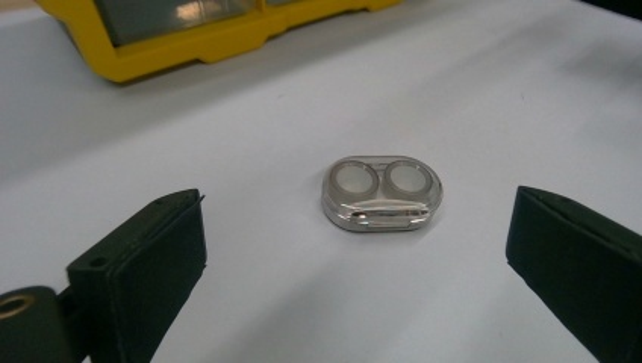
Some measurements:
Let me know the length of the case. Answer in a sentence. The physical length of the case comes to roughly 0.065 meters.
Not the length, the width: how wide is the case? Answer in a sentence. The case is roughly 0.043 meters across.
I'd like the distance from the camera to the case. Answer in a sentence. The distance between the camera and the case comes out to 0.170 meters.
